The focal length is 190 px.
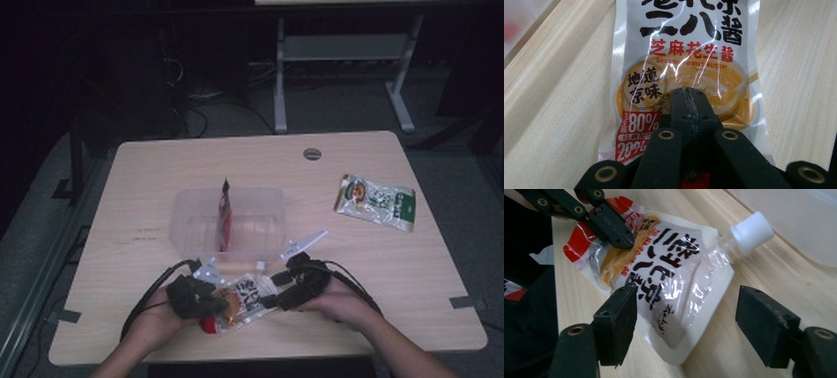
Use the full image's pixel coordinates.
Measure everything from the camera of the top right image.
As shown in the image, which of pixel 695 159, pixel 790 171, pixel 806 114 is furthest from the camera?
pixel 806 114

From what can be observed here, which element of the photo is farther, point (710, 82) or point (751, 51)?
point (751, 51)

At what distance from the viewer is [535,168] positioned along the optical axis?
10.1cm

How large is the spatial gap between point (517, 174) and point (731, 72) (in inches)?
5.00

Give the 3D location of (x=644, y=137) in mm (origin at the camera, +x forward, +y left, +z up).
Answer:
(88, 12, -20)

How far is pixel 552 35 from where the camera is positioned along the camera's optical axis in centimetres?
11.7

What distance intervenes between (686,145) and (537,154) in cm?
8.3

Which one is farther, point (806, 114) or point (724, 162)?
point (806, 114)

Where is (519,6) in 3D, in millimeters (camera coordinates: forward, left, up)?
(94, 76, 44)

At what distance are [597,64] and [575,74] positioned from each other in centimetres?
1.4

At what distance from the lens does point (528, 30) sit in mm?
111

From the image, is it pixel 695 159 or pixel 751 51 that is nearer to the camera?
pixel 695 159

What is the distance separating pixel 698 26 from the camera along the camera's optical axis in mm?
104

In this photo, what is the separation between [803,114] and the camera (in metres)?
0.12

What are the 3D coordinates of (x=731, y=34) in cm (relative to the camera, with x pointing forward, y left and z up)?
(10.8, -3.4, 3.4)

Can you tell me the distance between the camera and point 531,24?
0.11 metres

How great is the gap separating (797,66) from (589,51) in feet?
0.45

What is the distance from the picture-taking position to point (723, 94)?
0.10 metres

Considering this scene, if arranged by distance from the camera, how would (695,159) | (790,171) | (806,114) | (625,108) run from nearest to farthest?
(790,171) < (695,159) < (625,108) < (806,114)

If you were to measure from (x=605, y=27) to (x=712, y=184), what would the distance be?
10.8 cm

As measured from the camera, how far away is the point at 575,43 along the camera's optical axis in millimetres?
118

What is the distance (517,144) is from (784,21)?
0.19 metres

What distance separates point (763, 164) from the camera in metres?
0.06
